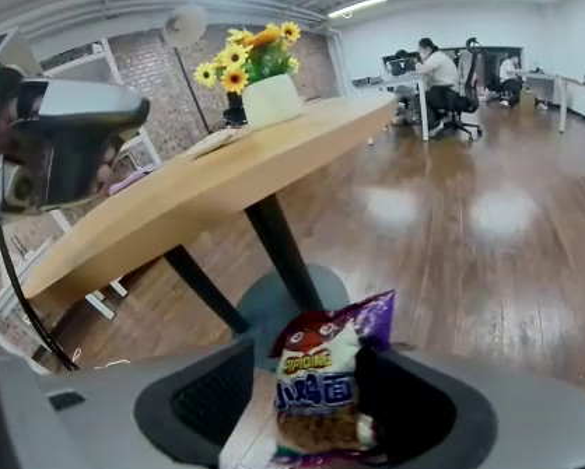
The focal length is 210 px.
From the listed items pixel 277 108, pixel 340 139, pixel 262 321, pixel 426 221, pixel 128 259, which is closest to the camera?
pixel 128 259

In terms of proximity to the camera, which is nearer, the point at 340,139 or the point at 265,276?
the point at 340,139

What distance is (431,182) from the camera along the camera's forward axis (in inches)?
51.81

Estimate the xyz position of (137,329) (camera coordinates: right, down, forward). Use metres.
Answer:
(-0.976, 0.583, 1.105)

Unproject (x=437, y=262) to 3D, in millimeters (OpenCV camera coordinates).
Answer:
(632, 121, 800)

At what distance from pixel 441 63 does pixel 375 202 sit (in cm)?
180.7

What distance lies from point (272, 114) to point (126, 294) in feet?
6.20

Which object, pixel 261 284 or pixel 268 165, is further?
pixel 261 284

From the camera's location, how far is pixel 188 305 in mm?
1136

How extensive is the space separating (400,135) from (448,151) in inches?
37.51

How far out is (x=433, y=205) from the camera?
1119mm

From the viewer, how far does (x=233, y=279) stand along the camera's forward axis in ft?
3.88

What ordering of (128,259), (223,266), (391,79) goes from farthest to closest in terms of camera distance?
(391,79)
(223,266)
(128,259)

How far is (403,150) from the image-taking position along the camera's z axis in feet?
6.43

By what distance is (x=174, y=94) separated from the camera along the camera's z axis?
215.5cm

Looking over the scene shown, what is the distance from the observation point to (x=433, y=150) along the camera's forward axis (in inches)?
69.65

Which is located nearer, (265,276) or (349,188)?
(265,276)

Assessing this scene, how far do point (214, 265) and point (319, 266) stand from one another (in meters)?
0.74

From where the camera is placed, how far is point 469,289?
64.2 cm

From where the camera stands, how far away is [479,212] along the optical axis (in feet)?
3.05

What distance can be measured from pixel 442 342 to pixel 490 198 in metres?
1.02

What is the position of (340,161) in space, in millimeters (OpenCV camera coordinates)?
(516, -795, 2193)

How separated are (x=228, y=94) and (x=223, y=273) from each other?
153.6 centimetres
